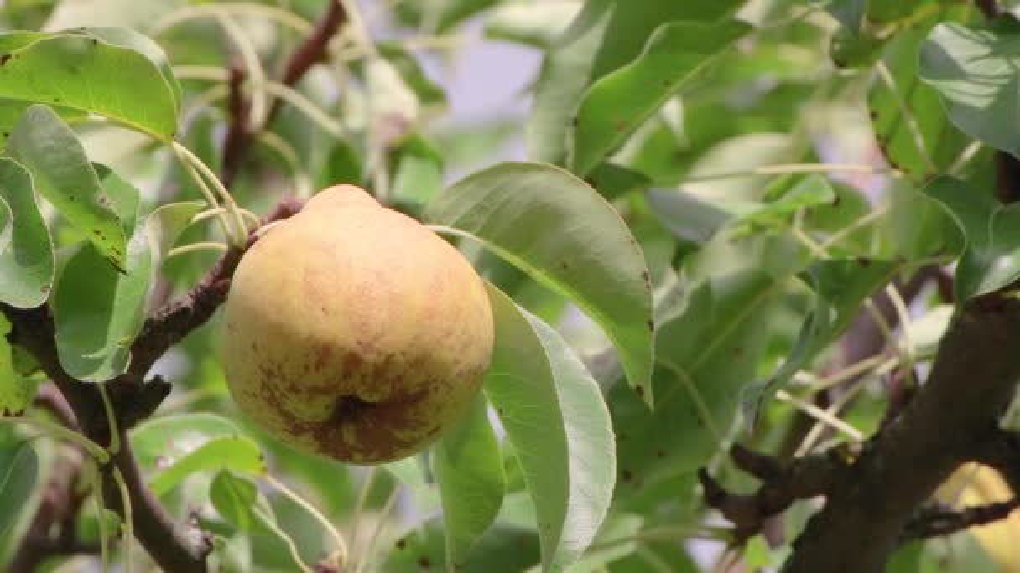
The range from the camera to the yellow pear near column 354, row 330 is 682 mm.
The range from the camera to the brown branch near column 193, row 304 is 743 mm.
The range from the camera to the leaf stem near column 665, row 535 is 883 mm.
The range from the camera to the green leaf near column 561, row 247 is 749 mm.
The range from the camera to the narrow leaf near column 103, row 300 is 722 mm.
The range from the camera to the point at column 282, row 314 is 686 mm.
